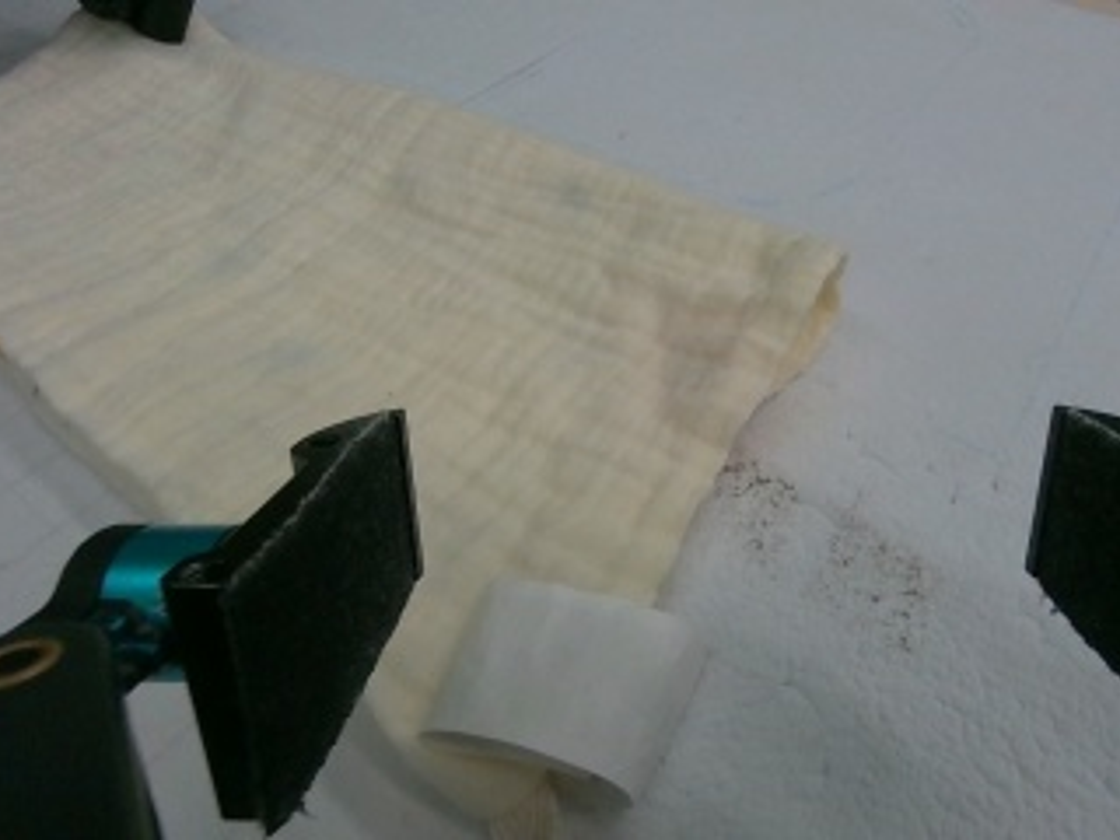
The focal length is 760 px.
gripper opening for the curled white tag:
38 millimeters.
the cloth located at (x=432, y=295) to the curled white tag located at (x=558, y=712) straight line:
117 millimeters.
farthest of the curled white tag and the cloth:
The cloth.
